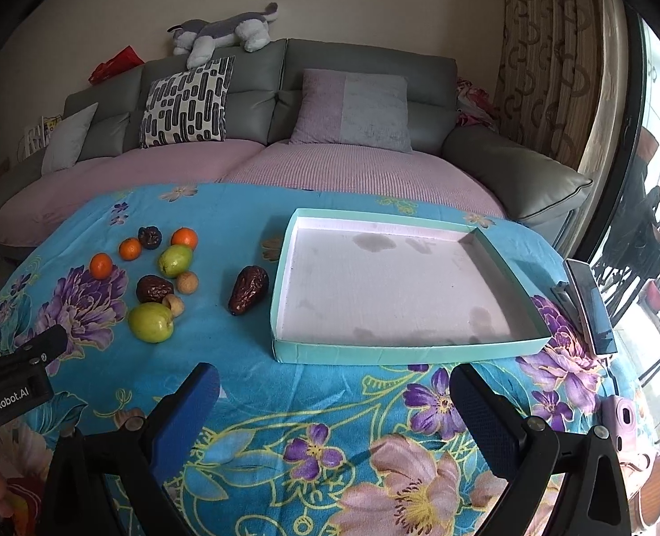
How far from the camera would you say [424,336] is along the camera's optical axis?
25.6 centimetres

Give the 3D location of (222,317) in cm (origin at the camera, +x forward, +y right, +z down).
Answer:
(25.8, -10.9, 4.9)

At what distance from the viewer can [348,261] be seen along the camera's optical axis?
0.345 m

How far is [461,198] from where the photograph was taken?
59.9 cm

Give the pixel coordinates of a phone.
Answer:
[590,306]

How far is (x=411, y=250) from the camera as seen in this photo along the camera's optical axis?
1.238 ft

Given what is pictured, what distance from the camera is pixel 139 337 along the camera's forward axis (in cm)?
21.2

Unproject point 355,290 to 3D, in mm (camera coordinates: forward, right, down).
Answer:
(303, 29, 25)

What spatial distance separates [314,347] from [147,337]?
0.526 ft

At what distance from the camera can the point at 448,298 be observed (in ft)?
0.991

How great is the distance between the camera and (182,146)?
81.6 cm

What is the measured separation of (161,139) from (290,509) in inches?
45.36

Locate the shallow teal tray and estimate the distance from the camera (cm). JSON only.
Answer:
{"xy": [401, 351], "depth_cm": 21.0}

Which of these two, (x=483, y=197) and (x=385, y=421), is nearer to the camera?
(x=385, y=421)

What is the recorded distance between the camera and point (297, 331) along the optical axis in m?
0.251

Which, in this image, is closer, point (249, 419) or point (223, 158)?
point (249, 419)

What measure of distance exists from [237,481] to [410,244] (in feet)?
1.177

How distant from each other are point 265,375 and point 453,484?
0.176m

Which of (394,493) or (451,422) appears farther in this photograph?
(451,422)
